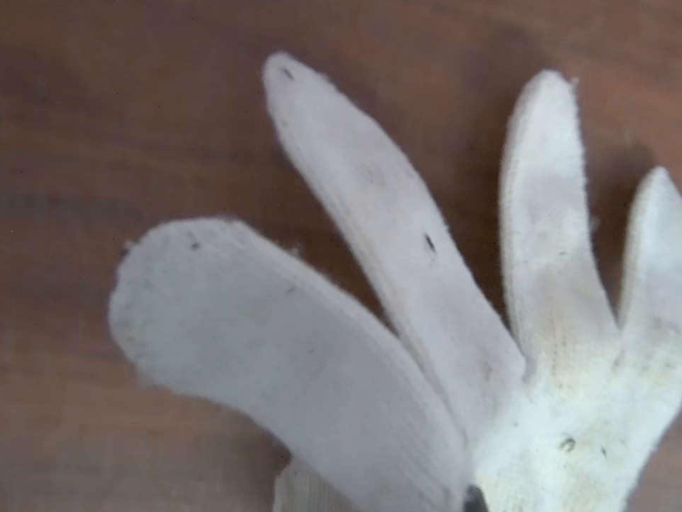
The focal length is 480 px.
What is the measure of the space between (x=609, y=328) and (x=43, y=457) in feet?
0.457

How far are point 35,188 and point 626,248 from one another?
0.476 ft

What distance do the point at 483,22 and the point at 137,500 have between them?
137mm

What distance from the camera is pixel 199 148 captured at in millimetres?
114

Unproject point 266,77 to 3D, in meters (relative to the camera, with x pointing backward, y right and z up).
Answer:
(-0.111, -0.016, 0.038)

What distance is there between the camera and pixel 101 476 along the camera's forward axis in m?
0.124

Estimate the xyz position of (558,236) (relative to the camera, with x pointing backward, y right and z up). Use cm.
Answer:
(-11.6, 5.6, 0.5)

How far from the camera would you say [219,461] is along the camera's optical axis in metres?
0.126

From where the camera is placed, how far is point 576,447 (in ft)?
0.393

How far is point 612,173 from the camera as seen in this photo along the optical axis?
122 millimetres

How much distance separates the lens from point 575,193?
0.116 meters

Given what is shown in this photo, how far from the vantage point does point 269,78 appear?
4.36 inches

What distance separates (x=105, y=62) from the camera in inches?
4.35

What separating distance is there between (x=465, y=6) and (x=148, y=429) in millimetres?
122

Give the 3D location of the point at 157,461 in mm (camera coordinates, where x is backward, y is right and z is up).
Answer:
(-125, -42, -46)

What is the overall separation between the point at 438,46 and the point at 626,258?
7.5cm

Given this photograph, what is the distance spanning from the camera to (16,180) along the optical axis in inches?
4.45

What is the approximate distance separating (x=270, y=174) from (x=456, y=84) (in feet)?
0.164
